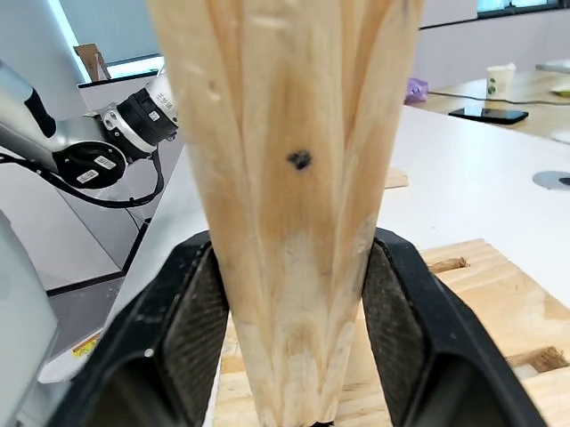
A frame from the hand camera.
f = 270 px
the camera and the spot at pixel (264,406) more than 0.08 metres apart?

yes

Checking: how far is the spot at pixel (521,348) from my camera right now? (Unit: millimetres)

around 155 millimetres

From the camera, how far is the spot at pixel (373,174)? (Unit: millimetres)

around 61 millimetres

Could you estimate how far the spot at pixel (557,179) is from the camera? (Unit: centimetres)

around 35.1 centimetres

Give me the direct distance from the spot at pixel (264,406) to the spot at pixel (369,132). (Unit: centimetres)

around 11.0 centimetres

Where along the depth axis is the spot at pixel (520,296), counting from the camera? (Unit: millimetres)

around 184 millimetres

